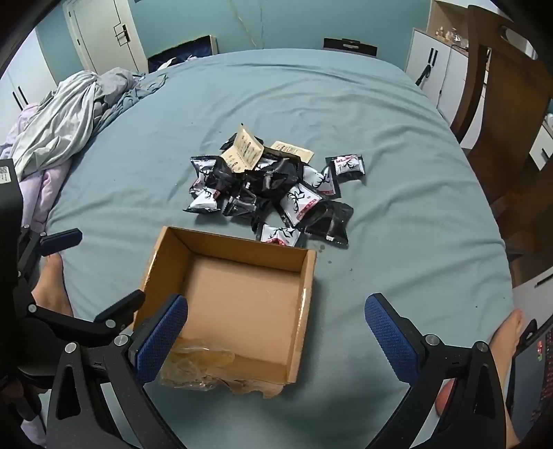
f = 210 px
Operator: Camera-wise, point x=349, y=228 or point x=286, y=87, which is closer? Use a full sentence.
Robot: Of point x=349, y=228 and point x=286, y=87, the one in front from the camera's view is point x=349, y=228.
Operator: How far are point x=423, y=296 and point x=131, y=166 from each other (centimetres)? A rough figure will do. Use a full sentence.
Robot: The distance separating point x=423, y=296 and point x=131, y=166 is roughly 60 cm.
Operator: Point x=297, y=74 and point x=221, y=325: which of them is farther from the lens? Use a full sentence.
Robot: Comparing how far point x=297, y=74 and point x=221, y=325 are from the camera, the farther is point x=297, y=74.
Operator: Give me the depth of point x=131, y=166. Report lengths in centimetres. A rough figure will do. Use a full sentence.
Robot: The camera sees point x=131, y=166 at a depth of 40 cm.
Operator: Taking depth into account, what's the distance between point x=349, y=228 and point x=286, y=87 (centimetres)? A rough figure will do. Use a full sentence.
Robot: From point x=349, y=228 to point x=286, y=87 it is 45 cm.
